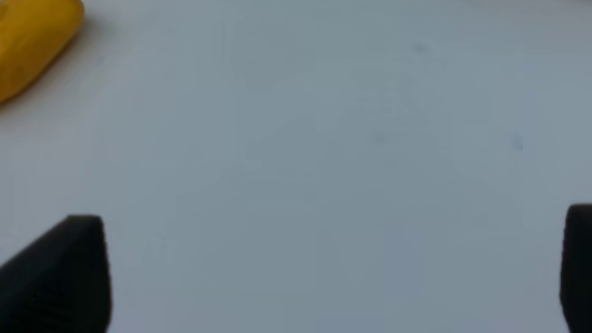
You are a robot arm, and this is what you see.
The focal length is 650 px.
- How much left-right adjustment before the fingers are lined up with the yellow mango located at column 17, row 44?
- Left 20.6 centimeters
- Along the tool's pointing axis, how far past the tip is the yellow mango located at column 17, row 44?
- 32.6 centimeters
